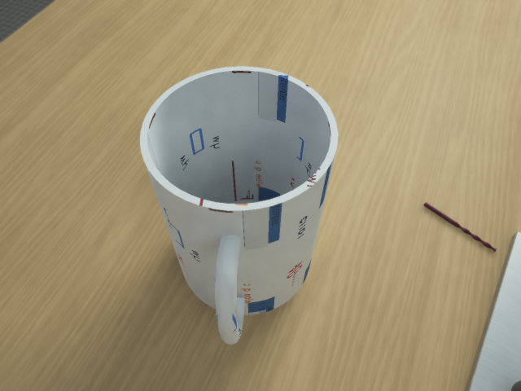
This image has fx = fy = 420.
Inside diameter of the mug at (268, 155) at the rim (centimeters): 9.2 cm
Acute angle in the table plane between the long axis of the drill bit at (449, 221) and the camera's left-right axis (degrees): 44°
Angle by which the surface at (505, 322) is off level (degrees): 0°
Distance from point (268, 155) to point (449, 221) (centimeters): 15.8 cm
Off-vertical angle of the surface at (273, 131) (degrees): 0°
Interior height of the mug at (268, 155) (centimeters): 12.9 cm
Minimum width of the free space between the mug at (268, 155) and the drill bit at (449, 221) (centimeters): 10.2 cm
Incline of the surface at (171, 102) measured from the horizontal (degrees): 90°
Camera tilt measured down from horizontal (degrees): 54°
